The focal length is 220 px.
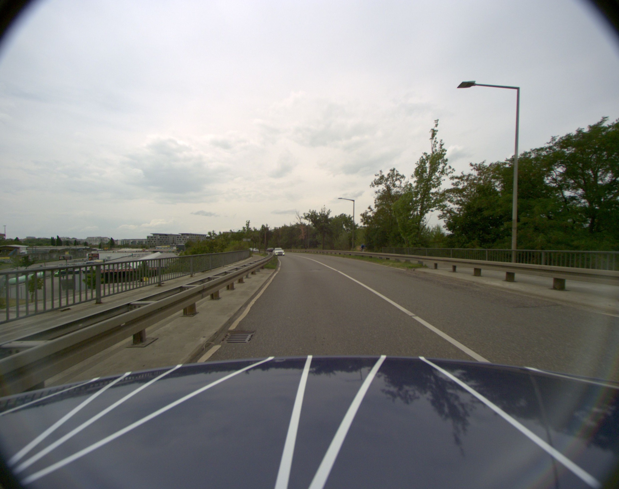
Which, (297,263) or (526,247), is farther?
(297,263)

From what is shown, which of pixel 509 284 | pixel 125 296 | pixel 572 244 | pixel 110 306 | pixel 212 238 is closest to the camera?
pixel 110 306

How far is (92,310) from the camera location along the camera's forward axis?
211 inches

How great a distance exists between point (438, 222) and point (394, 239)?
16697 millimetres

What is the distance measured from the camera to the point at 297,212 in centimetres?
4993

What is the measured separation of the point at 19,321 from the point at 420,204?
21.4 metres

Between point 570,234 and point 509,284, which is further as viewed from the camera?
point 570,234

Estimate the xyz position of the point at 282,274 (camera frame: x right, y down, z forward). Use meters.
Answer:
(-1.68, 1.64, 12.93)

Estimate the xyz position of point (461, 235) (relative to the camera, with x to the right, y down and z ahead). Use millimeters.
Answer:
(11552, -893, 16653)

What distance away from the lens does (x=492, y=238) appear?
15.4 m

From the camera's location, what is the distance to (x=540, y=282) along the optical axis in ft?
23.7

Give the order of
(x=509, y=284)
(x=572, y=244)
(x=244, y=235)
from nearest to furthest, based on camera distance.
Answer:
(x=509, y=284) → (x=572, y=244) → (x=244, y=235)

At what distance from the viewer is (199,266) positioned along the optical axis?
11.0m

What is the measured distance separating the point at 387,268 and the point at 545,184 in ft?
36.5

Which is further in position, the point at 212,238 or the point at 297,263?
the point at 212,238

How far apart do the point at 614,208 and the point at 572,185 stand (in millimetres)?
2021

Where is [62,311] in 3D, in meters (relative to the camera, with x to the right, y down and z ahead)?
(-6.02, 1.57, 5.28)

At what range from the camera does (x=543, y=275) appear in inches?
229

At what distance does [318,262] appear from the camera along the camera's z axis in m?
19.1

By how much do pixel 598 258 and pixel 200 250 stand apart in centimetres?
2988

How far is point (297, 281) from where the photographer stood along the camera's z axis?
10.3m

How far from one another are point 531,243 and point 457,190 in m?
11.8

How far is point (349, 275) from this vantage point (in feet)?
35.4
